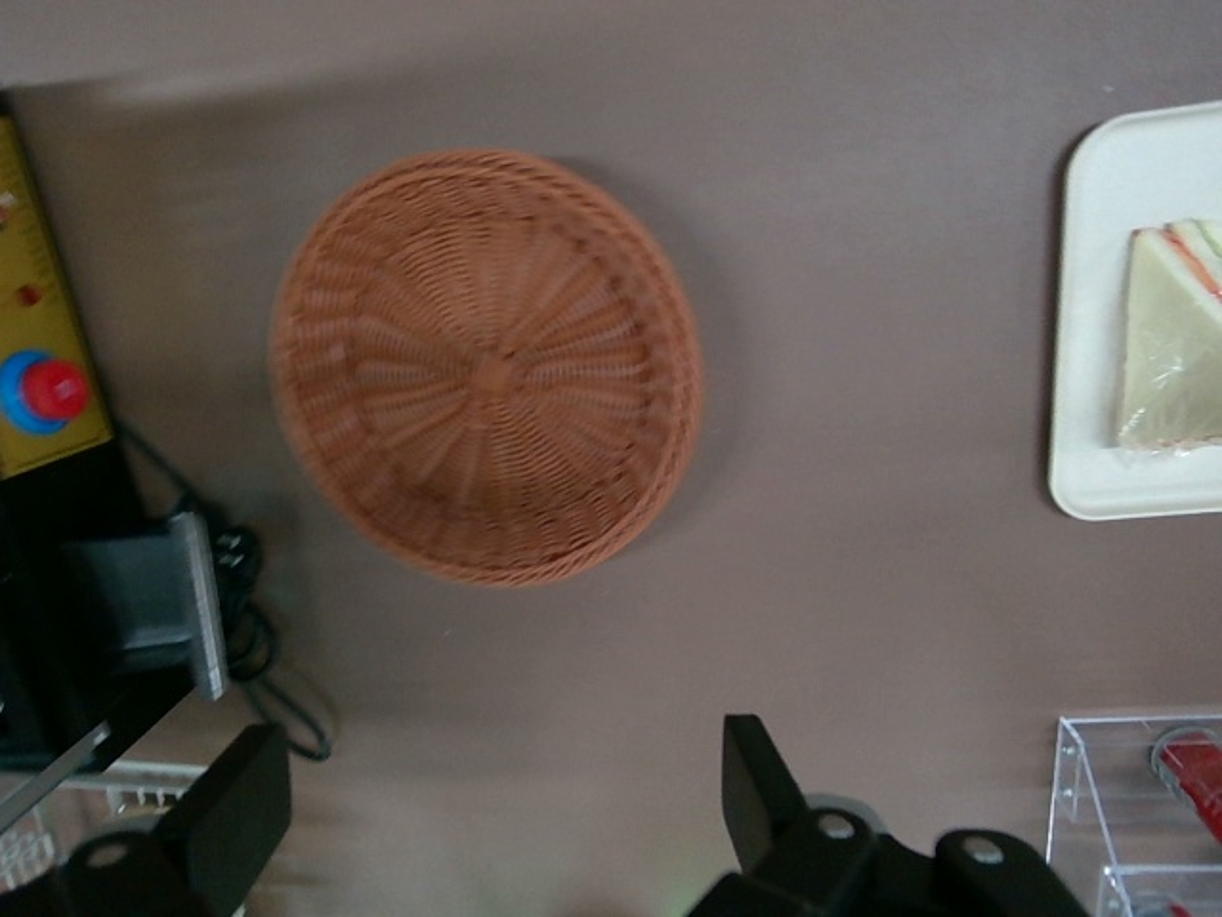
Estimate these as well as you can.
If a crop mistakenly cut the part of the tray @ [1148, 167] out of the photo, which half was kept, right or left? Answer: left
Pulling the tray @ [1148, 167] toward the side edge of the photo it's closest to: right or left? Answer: right
